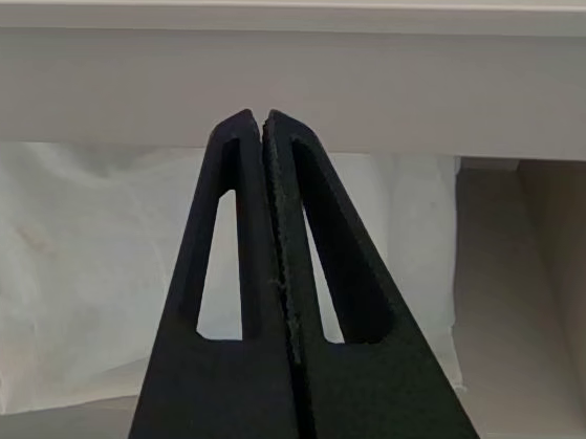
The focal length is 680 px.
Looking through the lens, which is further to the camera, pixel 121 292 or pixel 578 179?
pixel 578 179

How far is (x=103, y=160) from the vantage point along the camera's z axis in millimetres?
536

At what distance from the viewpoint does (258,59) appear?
320mm

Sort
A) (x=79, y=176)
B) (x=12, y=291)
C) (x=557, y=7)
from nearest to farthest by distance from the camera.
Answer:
(x=557, y=7)
(x=79, y=176)
(x=12, y=291)

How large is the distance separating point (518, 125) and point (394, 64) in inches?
3.22

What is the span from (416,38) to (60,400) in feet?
1.76

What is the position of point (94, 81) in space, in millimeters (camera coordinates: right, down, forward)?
(-100, -70, 330)

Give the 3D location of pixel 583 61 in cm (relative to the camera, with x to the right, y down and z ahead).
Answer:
(13.3, -7.4, 32.9)

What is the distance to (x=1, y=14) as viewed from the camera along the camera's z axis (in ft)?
0.96

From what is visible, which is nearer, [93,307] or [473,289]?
[93,307]

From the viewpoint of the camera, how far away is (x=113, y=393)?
68.6 cm

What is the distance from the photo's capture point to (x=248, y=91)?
33.7cm

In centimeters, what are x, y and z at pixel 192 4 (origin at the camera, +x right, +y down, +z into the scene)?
(-4.5, -9.6, 29.3)

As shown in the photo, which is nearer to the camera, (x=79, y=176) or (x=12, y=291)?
(x=79, y=176)

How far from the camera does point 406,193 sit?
573 mm

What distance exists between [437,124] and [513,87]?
0.133 feet

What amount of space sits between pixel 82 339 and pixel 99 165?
22.3 centimetres

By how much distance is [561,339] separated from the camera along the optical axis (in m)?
0.77

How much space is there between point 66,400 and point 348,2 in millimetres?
534

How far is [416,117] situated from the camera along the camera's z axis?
0.36m

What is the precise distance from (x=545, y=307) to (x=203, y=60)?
0.59 meters

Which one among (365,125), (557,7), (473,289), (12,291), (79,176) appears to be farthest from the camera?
(473,289)

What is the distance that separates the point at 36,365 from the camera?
0.67 m
